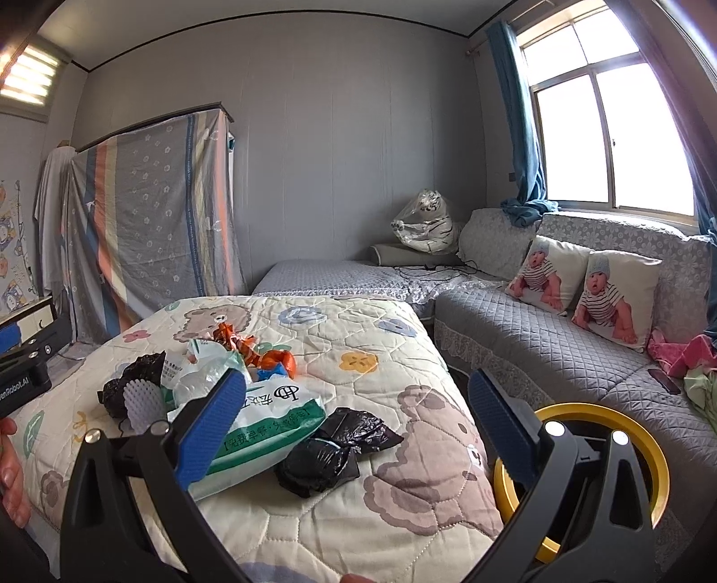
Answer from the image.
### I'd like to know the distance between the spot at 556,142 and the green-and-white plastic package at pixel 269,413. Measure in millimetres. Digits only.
2394

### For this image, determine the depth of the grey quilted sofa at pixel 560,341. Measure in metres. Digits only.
0.704

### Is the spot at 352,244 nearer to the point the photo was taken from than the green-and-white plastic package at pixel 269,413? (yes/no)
No

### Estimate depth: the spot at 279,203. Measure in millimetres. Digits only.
2052

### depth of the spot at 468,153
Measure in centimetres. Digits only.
221.4

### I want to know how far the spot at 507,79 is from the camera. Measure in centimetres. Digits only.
144.4

